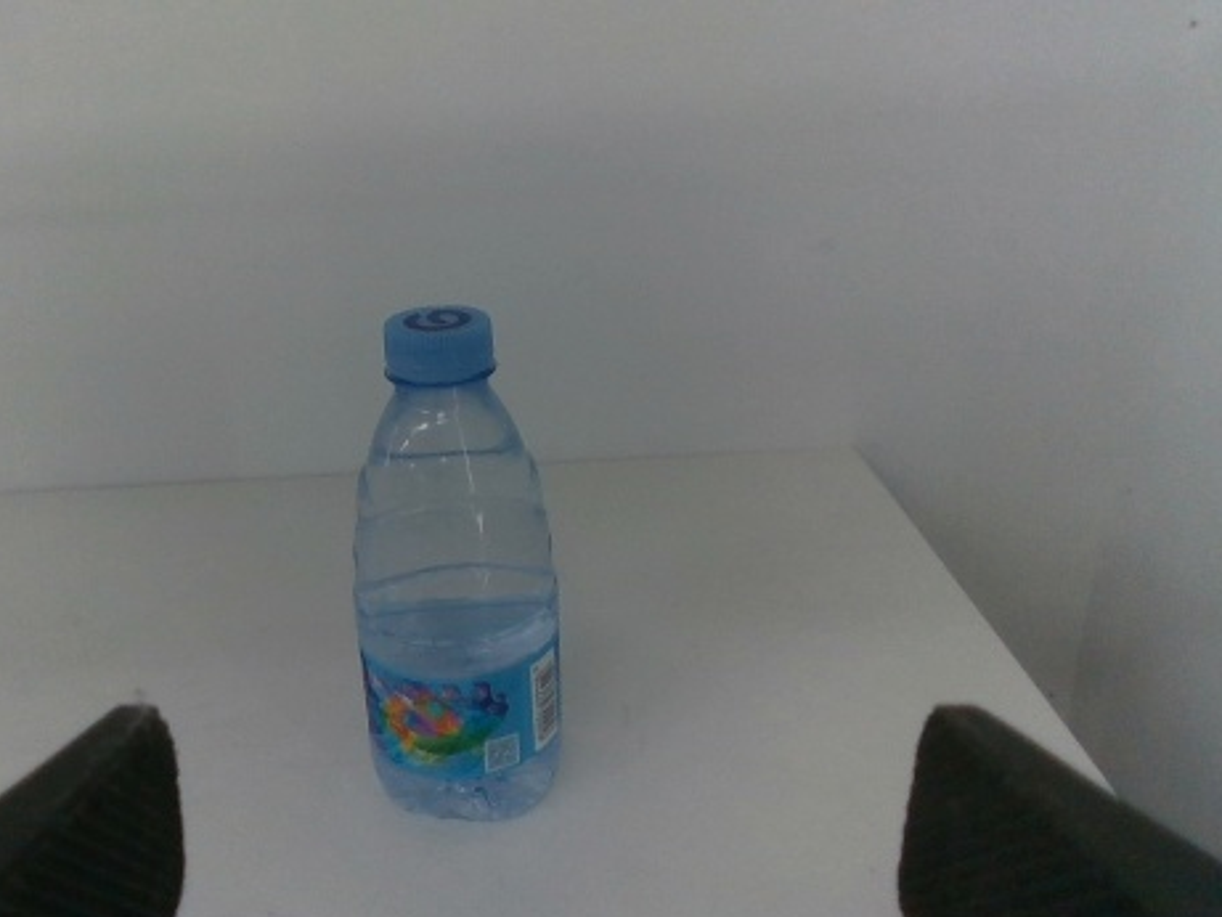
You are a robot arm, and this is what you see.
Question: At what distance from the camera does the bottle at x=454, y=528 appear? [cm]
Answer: Approx. 35.7 centimetres.

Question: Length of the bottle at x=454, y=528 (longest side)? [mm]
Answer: Approx. 166 millimetres.

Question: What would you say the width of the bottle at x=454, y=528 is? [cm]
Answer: Approx. 6.1 centimetres.

